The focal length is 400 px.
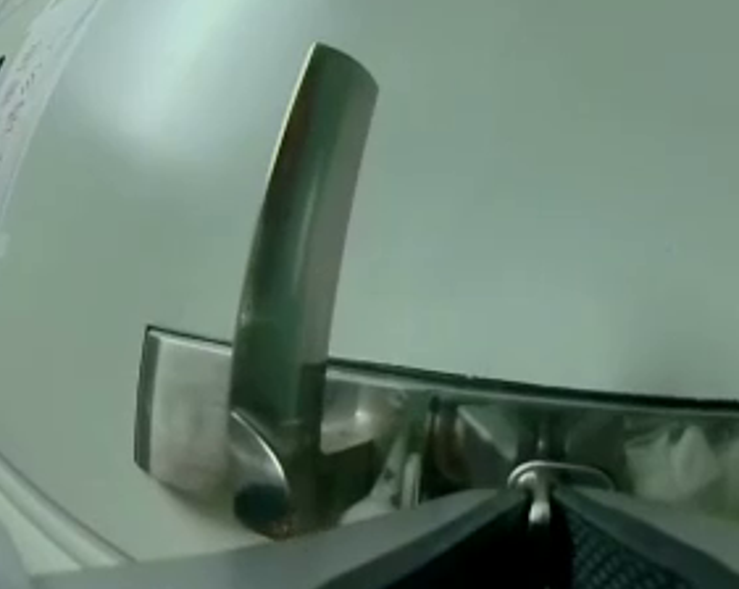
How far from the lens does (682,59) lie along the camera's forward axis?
0.124 metres

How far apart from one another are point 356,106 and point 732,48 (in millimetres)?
175

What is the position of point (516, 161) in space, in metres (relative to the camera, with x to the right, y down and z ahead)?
(0.056, -0.054, 0.147)

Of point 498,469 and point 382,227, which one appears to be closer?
point 498,469

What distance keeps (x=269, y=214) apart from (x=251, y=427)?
0.050 metres

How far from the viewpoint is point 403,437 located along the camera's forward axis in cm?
13.5

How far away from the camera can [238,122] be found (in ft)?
0.712

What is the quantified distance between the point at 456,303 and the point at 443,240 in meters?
0.026

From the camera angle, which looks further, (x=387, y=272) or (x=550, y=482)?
(x=387, y=272)

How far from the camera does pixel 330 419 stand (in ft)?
0.479

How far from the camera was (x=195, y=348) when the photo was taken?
181mm

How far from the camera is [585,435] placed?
4.41 inches

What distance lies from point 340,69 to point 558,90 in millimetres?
97

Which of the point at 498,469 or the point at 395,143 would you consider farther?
the point at 395,143

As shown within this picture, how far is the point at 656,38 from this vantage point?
131 mm

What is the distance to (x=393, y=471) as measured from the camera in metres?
0.134

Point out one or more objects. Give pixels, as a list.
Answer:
- key (535, 485)

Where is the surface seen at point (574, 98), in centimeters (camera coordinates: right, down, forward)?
(8.0, -8.5, 14.2)
